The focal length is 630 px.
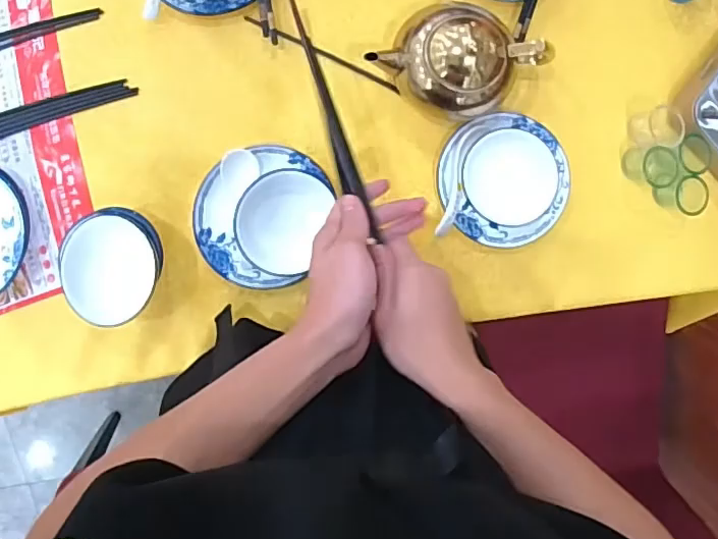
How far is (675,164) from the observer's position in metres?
0.709

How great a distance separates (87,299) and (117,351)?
111 mm

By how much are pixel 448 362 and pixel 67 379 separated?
525mm

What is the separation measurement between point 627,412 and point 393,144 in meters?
0.766

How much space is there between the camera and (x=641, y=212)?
74.8 cm

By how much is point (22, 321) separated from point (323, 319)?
477 millimetres

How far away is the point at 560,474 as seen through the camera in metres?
0.417

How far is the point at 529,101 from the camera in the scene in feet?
2.383

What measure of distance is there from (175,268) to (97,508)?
46.4cm

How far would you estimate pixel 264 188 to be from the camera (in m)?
0.693

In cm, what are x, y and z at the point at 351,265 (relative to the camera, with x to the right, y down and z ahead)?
(-0.6, -0.3, 46.9)

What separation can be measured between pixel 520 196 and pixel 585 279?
14.9 cm

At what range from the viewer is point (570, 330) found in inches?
46.35

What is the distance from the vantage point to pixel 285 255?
2.324ft

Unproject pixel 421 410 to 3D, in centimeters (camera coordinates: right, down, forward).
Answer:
(4.7, 10.8, 46.7)

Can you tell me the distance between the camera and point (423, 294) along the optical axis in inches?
19.28

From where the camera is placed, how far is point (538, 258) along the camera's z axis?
763 millimetres

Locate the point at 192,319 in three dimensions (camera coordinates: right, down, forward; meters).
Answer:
(-0.198, 0.054, 0.729)
